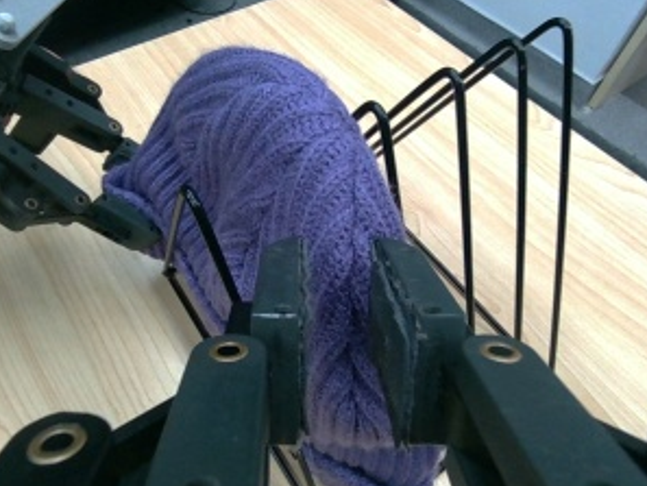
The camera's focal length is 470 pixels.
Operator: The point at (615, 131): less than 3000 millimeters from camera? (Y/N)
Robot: Y.
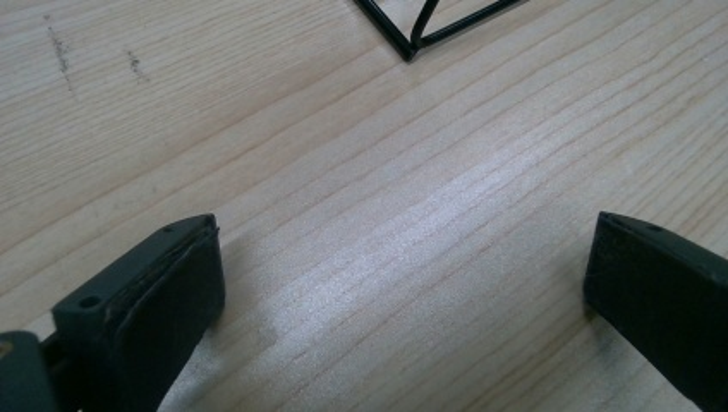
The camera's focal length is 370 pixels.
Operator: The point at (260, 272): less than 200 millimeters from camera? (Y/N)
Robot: Y.
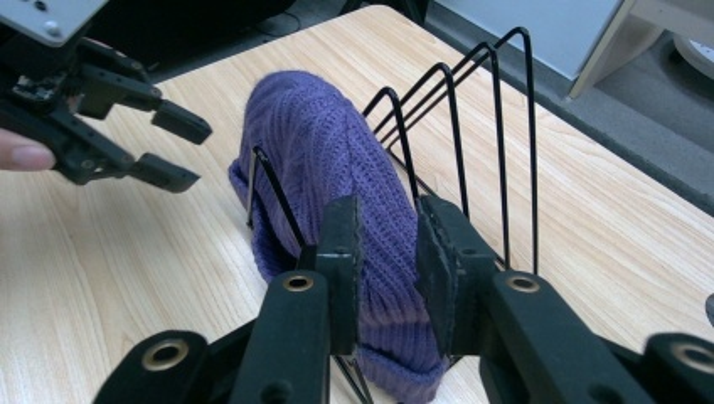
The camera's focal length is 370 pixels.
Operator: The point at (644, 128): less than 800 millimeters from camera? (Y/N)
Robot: N.
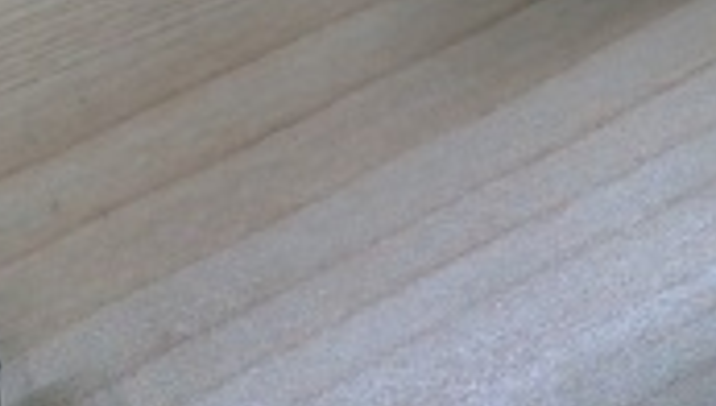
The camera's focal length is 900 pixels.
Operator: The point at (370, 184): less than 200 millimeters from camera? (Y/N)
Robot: Y.
